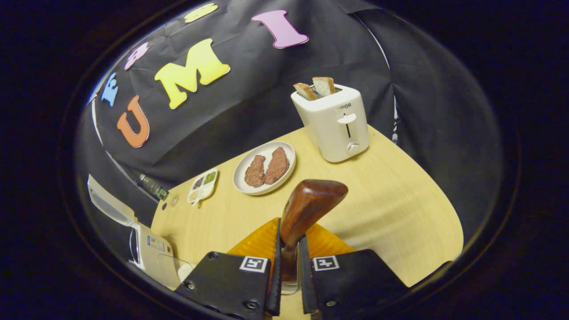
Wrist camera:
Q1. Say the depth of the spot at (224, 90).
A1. 50.5 centimeters.

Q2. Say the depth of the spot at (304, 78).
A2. 52.5 centimeters.

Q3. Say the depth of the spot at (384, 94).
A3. 56.0 centimeters.

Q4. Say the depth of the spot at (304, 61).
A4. 46.8 centimeters.

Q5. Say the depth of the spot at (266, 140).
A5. 69.1 centimeters.

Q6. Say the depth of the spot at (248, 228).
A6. 28.2 centimeters.

